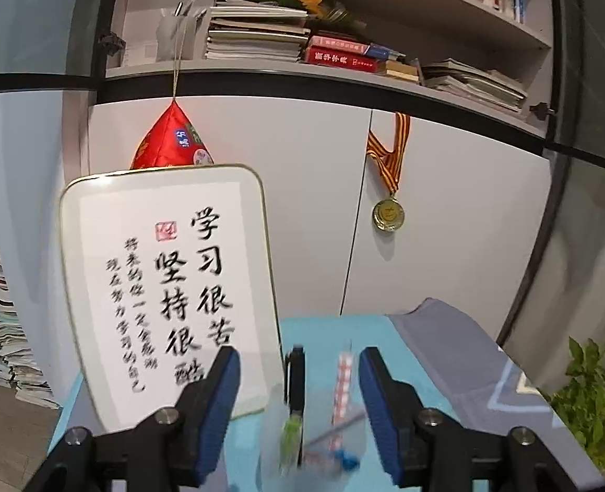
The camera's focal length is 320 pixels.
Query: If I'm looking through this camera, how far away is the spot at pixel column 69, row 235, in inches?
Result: 8.6 in
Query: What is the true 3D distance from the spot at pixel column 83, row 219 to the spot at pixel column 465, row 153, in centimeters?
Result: 66.1 cm
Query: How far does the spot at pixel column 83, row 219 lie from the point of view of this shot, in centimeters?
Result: 22.6 cm
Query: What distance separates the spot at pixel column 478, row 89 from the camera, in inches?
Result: 26.0 in
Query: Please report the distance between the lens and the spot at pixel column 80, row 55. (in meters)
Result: 0.379 m
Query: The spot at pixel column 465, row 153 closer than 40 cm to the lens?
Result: Nope
